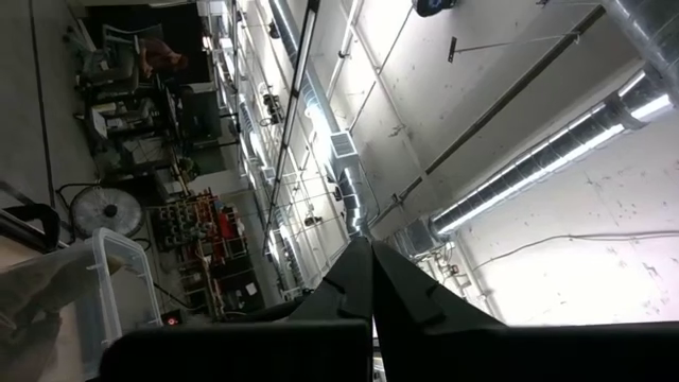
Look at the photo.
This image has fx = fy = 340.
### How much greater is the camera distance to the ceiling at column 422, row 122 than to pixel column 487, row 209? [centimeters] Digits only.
72

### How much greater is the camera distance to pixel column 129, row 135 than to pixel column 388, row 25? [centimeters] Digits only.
61

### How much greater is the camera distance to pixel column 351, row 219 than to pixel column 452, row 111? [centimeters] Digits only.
107

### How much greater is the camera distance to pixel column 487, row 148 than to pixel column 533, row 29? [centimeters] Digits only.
46

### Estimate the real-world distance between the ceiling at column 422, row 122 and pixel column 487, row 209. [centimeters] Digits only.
103

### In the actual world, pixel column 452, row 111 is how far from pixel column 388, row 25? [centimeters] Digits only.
105

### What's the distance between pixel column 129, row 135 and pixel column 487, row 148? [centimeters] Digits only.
351

